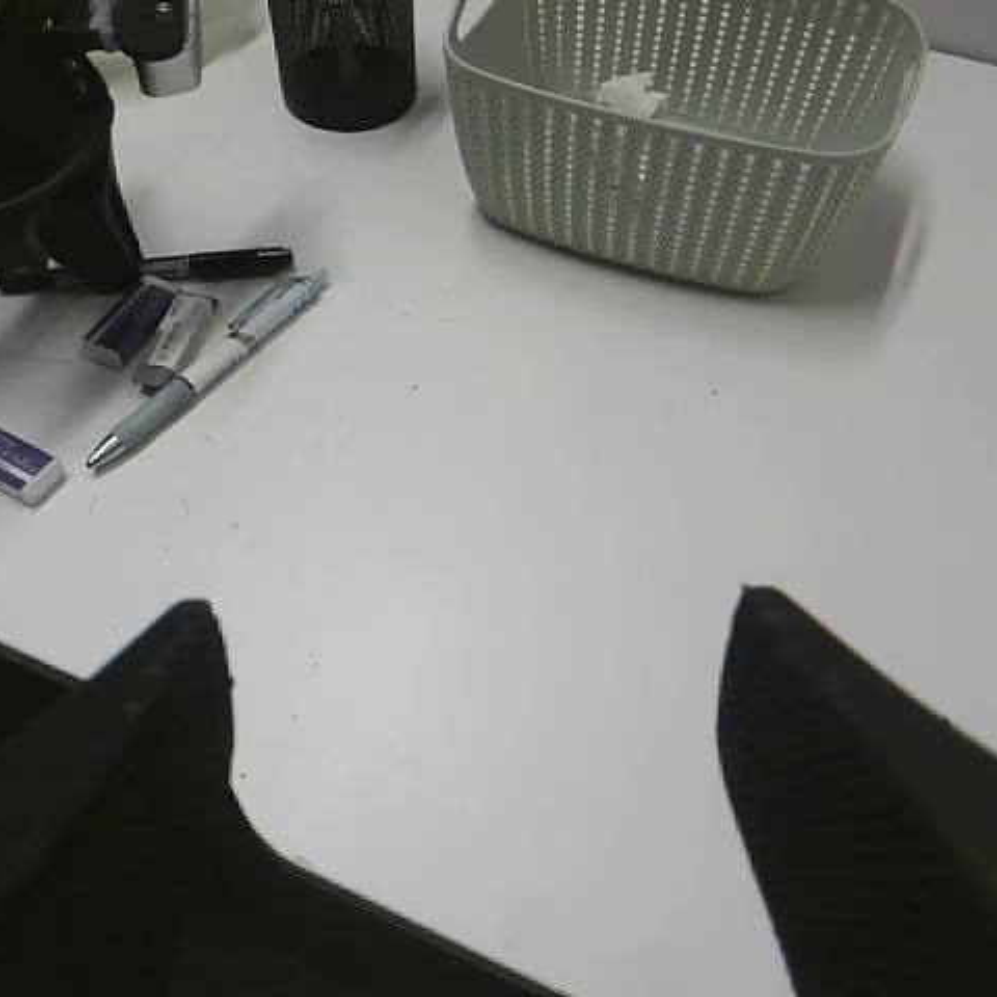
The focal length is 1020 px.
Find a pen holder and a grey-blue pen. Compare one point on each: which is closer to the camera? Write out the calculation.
Pen holder: pixel (343, 50), depth ≈ 53.5 cm
Grey-blue pen: pixel (264, 320), depth ≈ 45.9 cm
Depths: 45.9 < 53.5
Answer: grey-blue pen
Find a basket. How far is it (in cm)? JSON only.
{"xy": [721, 192], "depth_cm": 43.3}
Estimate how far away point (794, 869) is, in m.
0.101
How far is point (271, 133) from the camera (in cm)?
56.2
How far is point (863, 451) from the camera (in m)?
0.428
